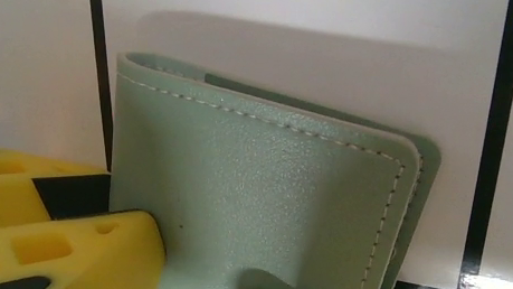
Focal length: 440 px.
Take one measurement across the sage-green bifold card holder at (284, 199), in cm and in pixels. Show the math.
True size ≈ 6.3 cm
Edges: (151, 213), (413, 226)
Size in the image = √((413 - 151)² + (226 - 213)²) = 262 px
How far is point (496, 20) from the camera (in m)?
0.085
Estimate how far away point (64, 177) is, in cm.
11.5
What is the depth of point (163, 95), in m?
0.099
